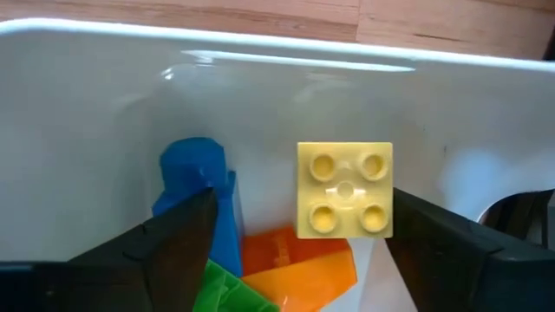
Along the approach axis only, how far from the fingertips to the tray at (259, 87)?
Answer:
The tray at (259, 87): 3.5 cm.
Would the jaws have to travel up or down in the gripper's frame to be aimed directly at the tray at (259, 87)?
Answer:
Move the gripper up.
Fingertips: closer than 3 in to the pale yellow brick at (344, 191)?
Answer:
yes
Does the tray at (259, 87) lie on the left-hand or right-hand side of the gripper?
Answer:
The tray at (259, 87)? left.
